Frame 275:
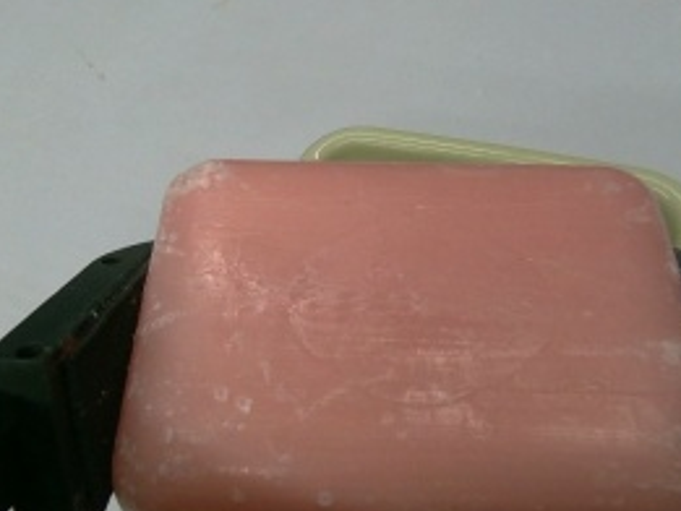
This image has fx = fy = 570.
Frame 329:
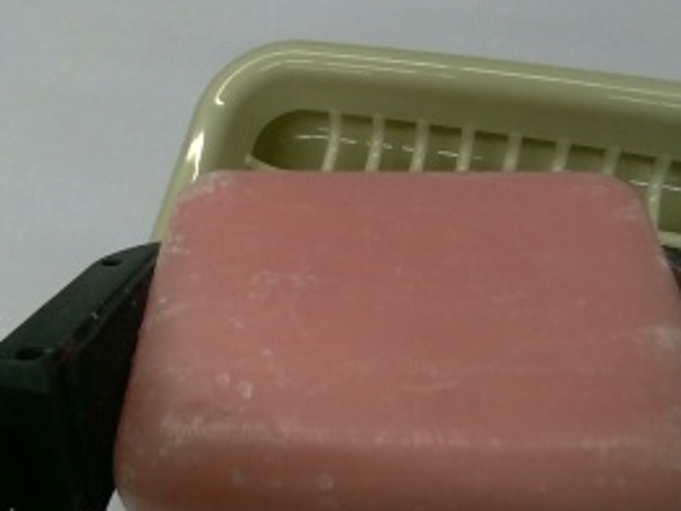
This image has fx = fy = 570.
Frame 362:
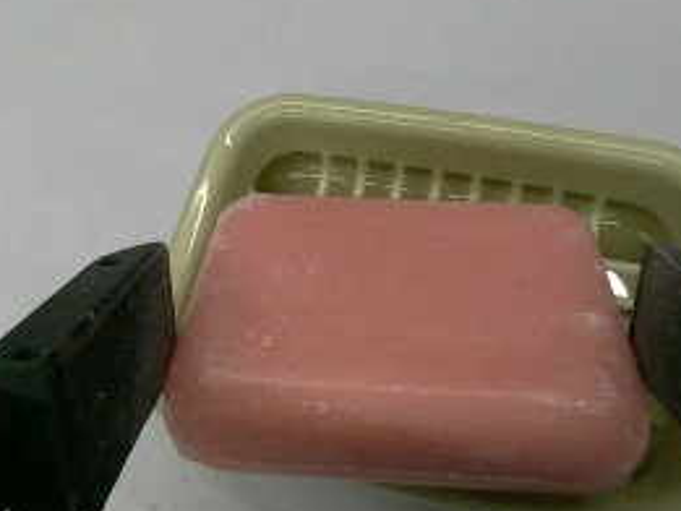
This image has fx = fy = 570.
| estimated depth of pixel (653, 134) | 16 cm |
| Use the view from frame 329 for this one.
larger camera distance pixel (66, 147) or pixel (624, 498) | pixel (66, 147) |
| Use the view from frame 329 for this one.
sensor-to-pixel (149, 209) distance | 15 cm |
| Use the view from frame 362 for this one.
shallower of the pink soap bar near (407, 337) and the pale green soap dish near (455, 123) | the pink soap bar |
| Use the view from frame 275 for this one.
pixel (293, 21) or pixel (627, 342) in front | pixel (627, 342) |
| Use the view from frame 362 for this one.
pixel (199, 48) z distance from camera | 20 cm |
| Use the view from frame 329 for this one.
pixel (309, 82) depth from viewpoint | 12 cm |
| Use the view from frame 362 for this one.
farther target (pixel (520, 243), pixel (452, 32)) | pixel (452, 32) |
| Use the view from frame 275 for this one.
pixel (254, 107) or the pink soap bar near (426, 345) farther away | pixel (254, 107) |
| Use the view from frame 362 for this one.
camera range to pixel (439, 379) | 8 cm |
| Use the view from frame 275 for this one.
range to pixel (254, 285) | 7 cm |
